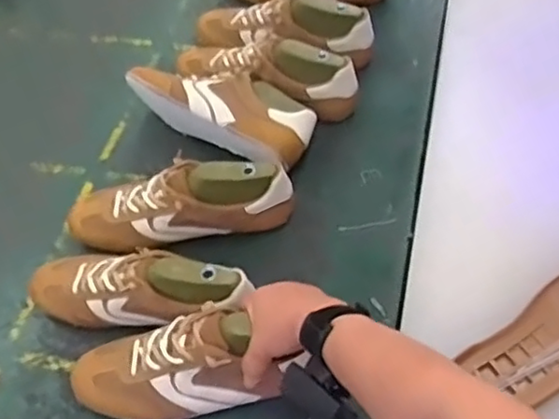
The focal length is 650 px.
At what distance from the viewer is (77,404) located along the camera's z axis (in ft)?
2.242

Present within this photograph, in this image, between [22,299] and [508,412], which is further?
[22,299]

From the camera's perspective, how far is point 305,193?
849mm

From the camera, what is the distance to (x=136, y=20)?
1.115 metres

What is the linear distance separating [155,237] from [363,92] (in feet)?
1.298

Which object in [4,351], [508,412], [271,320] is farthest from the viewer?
[4,351]

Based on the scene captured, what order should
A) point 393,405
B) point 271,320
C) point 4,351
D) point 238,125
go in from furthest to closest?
point 238,125, point 4,351, point 271,320, point 393,405

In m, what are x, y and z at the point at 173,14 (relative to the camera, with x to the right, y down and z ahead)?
(-0.178, -0.327, 1.119)

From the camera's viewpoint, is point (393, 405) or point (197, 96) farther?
point (197, 96)

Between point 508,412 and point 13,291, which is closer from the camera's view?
point 508,412

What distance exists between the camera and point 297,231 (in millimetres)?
820

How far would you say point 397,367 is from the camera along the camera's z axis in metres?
0.432

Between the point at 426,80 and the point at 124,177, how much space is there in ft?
1.458

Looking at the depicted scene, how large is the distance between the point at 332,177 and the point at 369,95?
0.566 ft

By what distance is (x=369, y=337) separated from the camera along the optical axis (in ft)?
1.533

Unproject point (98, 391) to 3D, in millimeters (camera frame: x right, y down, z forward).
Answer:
(-186, 188, 657)

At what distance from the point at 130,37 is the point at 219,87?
0.297 m

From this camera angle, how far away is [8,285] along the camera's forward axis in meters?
0.792

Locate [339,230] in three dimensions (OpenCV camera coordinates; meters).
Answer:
(0.076, 0.027, 0.806)

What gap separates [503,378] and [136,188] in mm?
477

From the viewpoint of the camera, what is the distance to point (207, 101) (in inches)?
33.32

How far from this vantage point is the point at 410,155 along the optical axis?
84.8 centimetres

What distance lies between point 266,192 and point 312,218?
0.094m
